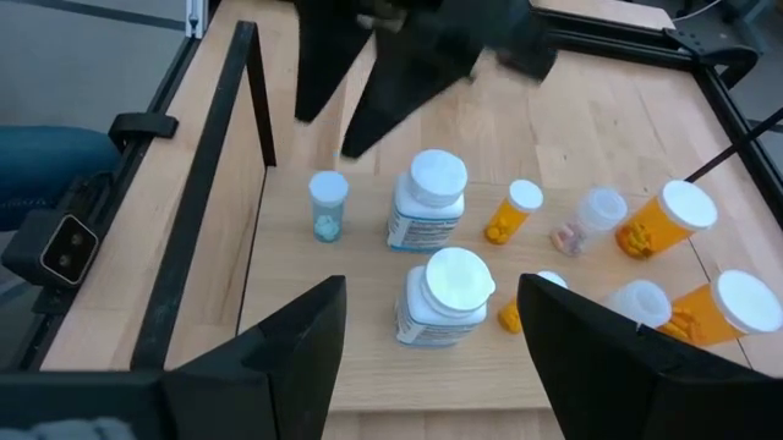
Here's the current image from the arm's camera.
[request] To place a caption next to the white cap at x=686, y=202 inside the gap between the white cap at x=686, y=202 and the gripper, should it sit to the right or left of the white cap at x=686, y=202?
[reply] left
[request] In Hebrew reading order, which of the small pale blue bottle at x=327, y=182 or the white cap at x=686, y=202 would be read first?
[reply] the white cap
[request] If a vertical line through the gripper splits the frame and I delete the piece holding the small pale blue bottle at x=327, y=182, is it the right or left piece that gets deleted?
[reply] left
